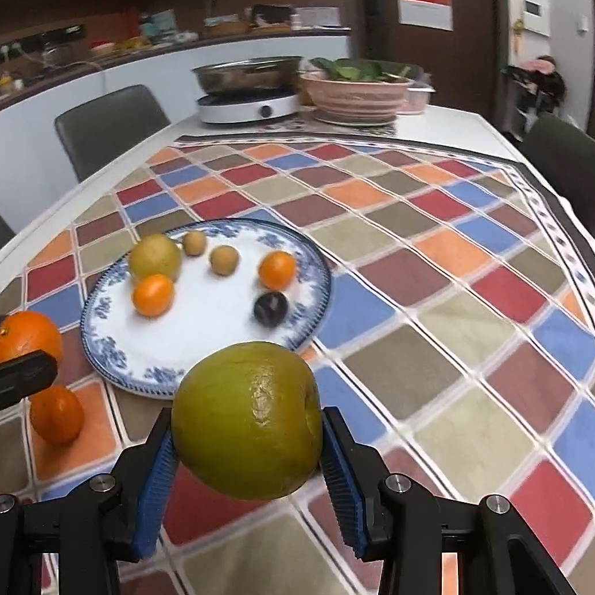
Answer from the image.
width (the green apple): 1.7 inches
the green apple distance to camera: 3.4 inches
